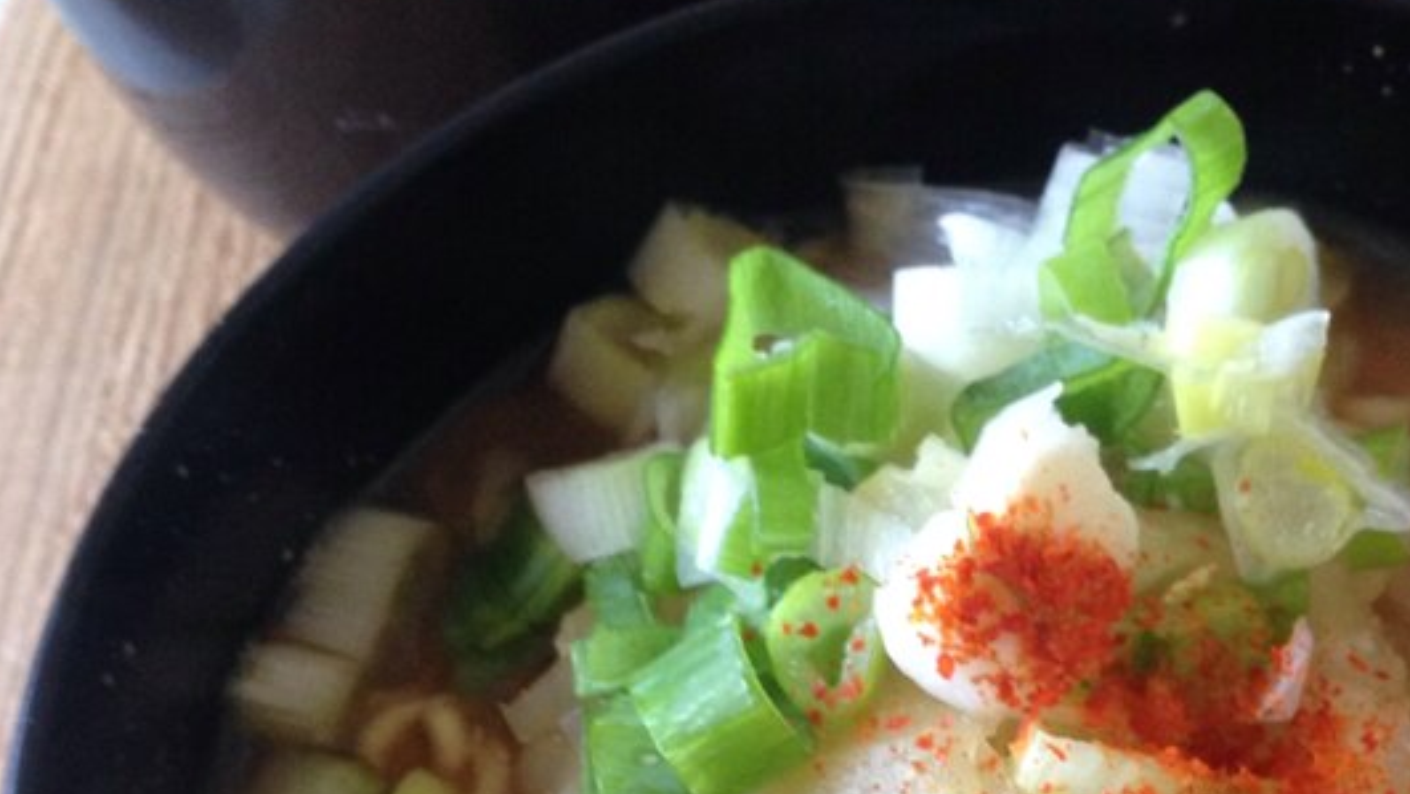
Prompt: What depth would a depth sensor at the camera report for the chopped green onion at (1103, 205) in centimeters?
Response: 23.8

Prompt: Estimate the distance from the camera to the spot at (803, 635). (Unit: centimeters)
Response: 22.5

Prompt: Estimate the distance from the camera to the spot at (431, 73). (Unit: centimeters)
Response: 25.8

Prompt: Say the depth of the spot at (519, 774). (Unit: centimeters)
Response: 24.7

Prompt: How far is the spot at (519, 774) located from the chopped green onion at (1103, 205) in centimeters?
Response: 6.1

Prompt: If you measured straight from the spot at (1254, 277) to the spot at (431, 73) with a ruler, what would you get in centimeters?
Response: 7.0

Prompt: What's the distance from my viewpoint to the spot at (1254, 277) in centimeters?
Response: 23.3

